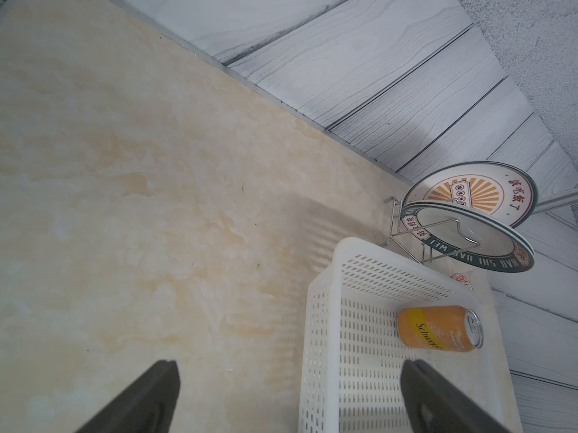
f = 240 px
Prompt: closer one? the point at (310,275) / the point at (508,281)
Tell me briefly.
Response: Closer: the point at (310,275)

Prompt: Of the point at (302,353) and the point at (525,113), which lies nearer to the camera? Tell me briefly.
Response: The point at (302,353), I think.

Prompt: Please tell me the depth of the point at (197,264) as seen from the camera. Use millimetres. Tell me briefly.
Response: 284 mm or so.

Prompt: What's the camera's distance to the point at (170,125), in millimetres? Tell me briefly.
Response: Close to 319 mm.

Prompt: Find the real distance, not the image one, between the point at (170,125) and the point at (525,113). Use millimetres. Tell me briefly.
Response: My estimate is 622 mm.

